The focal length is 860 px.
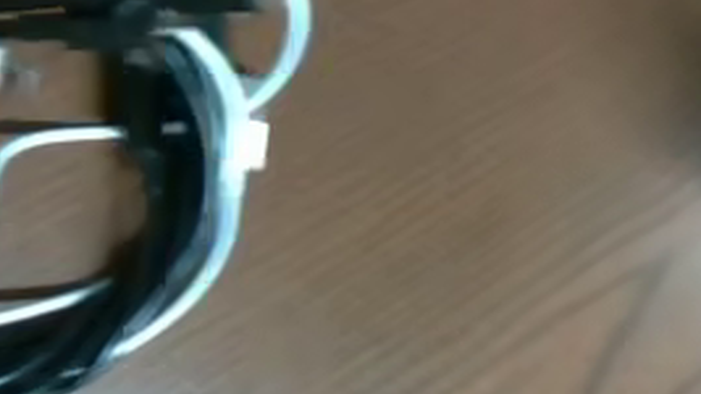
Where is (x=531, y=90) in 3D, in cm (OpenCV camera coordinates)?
(6.8, -3.9, 31.7)

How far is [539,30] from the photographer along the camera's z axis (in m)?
0.320

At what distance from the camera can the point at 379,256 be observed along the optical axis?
28.2 centimetres

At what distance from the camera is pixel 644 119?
13.76 inches

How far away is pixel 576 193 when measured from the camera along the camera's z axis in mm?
329

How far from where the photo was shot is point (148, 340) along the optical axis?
0.794 feet

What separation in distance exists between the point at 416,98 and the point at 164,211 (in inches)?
3.77

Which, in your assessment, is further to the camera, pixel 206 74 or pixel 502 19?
pixel 502 19

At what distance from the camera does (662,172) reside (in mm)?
355

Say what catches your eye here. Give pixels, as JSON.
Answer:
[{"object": "black cable", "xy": [190, 245]}]

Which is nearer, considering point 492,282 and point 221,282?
point 221,282

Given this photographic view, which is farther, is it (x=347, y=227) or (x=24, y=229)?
(x=347, y=227)

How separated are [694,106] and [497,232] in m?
0.128

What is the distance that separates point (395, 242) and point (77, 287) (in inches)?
3.88

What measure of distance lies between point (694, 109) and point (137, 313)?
0.843ft

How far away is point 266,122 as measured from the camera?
10.38 inches

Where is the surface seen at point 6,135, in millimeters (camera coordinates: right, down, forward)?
(-82, -14, 229)

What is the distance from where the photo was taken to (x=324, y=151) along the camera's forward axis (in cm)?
27.3
